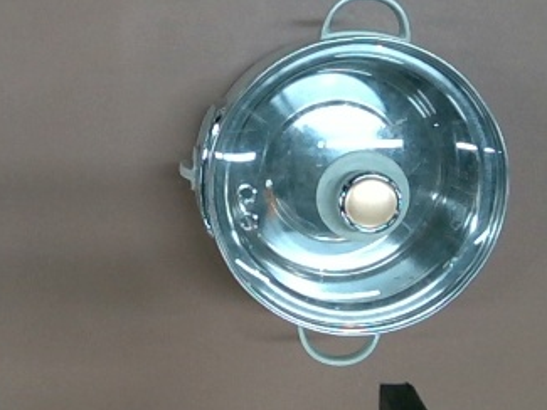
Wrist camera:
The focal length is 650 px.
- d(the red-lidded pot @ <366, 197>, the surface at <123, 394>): not found
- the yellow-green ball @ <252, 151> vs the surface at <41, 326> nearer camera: no yellow-green ball in view
